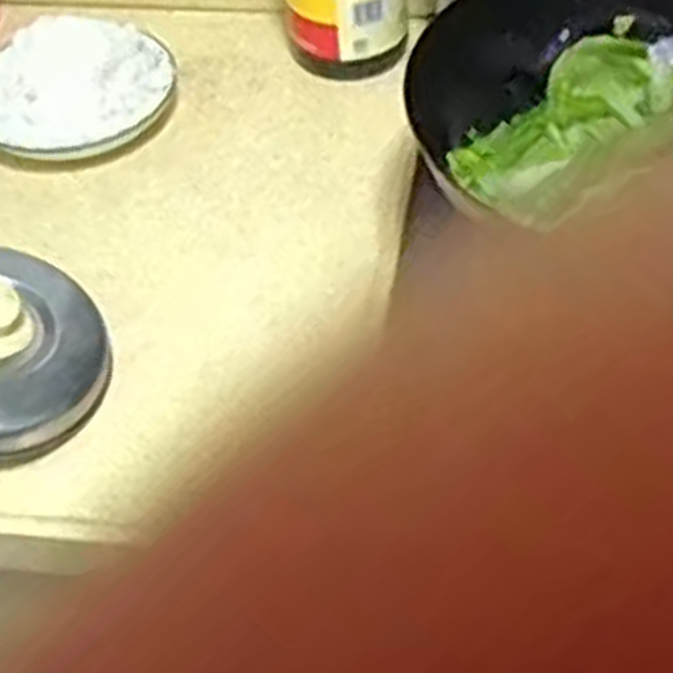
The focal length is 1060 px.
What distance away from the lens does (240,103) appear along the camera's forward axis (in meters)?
0.932

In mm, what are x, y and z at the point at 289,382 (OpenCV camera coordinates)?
(-33, 32, 735)

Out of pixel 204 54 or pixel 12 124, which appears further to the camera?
pixel 204 54

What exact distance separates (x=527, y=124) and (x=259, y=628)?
14.69 inches

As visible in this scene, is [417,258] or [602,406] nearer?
[602,406]

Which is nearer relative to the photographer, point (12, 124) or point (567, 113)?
point (567, 113)

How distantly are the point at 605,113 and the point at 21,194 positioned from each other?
459 millimetres

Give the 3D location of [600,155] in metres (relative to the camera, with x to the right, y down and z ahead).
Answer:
(0.161, -0.110, 0.649)

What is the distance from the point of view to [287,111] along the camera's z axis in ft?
3.027

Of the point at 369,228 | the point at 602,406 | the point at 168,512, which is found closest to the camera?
the point at 168,512

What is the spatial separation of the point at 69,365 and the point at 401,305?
23.9 cm

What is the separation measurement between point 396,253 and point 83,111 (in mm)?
281

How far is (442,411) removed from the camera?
740 mm

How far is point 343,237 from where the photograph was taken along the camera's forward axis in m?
0.809

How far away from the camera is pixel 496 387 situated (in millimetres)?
755

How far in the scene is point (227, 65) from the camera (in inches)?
38.05

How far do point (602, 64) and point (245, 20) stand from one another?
384 millimetres

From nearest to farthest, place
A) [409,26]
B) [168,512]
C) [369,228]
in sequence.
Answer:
[168,512] → [369,228] → [409,26]

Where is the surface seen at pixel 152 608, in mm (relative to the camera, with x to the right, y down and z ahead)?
(-121, 179, 693)

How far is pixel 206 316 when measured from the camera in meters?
0.769

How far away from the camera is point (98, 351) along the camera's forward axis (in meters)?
0.734

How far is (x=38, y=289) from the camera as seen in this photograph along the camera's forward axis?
0.726m

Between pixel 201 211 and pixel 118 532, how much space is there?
0.975 ft
